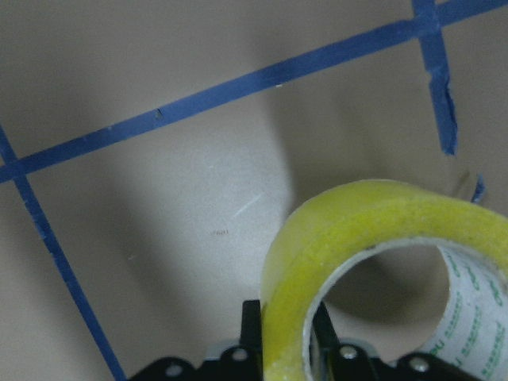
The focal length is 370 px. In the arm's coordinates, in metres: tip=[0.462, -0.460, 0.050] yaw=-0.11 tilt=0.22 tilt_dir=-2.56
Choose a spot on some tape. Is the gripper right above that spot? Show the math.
Tape: at (359, 220)
Going straight down, the gripper lands at: (283, 324)
Offset right in the picture ≈ 0.029 m
Offset up in the picture ≈ 0.054 m
Picture right, in the arm's axes = (cos(yaw), sin(yaw)) = (cos(-0.11), sin(-0.11)) = (0.994, -0.110)
Picture up, in the arm's axes = (-sin(yaw), cos(yaw)) = (0.110, 0.994)
Move = offset right × picture right + offset up × picture up = 0.029 × (0.994, -0.110) + 0.054 × (0.110, 0.994) = (0.035, 0.050) m
New position = tip + move = (0.462, -0.460) + (0.035, 0.050) = (0.497, -0.410) m
Length of the move = √(0.035² + 0.050²) = 0.061 m
Lined up (within 0.02 m)? 0.061 ≥ 0.02, so no
